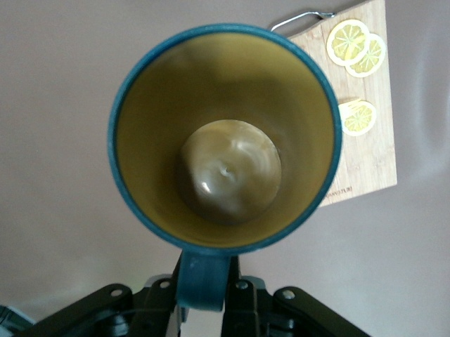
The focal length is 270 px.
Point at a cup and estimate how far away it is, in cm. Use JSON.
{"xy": [226, 137], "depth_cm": 19.0}
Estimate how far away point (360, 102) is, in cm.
43.2
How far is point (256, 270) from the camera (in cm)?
67.5
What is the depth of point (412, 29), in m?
0.389
